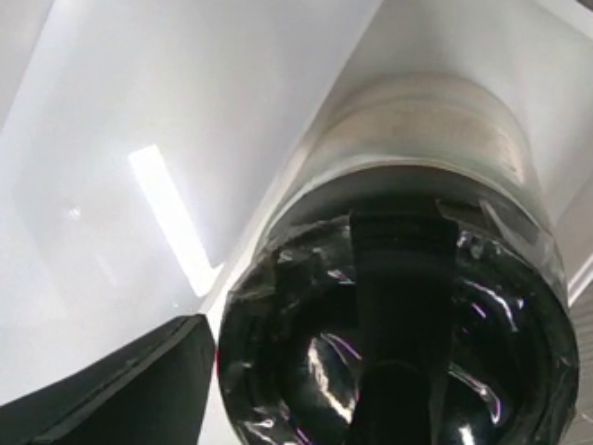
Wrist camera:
How far is the surface at [51, 144] from me, looking through this camera (centimetres)? No need to be exact. Spell it out.
Twenty-five centimetres

Could you estimate how far the surface at [430, 363] is from the camera (centimetres)? No need to be exact. Spell it out.
Eleven centimetres

depth of the surface at [550, 65] relative to the surface at [131, 379], how much more
(in centimetres) No need to be exact. Spell it out.
Nine centimetres

is the surface at [206, 280] more distant from the lens than the surface at [538, 293]
(yes/no)
Yes

What is the depth value of the surface at [470, 11] (centimetres)? No need to be exact. Spell it out.
Twenty-one centimetres

Distance, the surface at [206, 280] to the surface at [538, 293] (centimetres)? No need to be exact. Spell it out.
Fifteen centimetres

